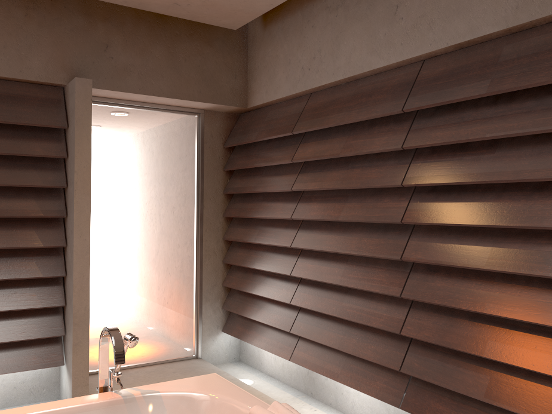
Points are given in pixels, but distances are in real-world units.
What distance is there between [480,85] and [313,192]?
1376 millimetres

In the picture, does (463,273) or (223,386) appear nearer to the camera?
(223,386)

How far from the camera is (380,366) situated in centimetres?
292

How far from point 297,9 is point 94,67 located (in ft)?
4.68

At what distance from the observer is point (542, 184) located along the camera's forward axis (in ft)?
7.17

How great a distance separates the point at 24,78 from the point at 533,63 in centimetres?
286

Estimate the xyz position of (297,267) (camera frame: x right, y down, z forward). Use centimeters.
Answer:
(14, 40, 351)

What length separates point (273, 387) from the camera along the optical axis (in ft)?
12.4

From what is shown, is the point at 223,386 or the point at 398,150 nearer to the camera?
the point at 223,386

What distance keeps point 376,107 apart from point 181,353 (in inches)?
98.5

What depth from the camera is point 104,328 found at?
198 cm

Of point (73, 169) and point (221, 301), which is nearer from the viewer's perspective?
point (73, 169)

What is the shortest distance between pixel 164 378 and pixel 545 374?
254cm

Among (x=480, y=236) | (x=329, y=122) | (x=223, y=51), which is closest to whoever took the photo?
(x=480, y=236)

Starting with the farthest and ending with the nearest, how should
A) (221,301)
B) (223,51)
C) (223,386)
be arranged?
(221,301)
(223,51)
(223,386)

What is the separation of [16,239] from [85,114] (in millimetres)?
876

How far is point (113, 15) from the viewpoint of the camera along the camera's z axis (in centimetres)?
360

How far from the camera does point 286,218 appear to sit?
357 centimetres

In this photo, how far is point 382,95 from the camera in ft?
9.56

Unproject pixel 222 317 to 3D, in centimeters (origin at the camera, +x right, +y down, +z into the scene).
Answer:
(-44, 91, 435)

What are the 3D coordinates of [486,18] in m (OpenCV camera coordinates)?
(0.95, -0.84, 2.39)

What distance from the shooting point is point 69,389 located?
329cm

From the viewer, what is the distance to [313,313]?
135 inches
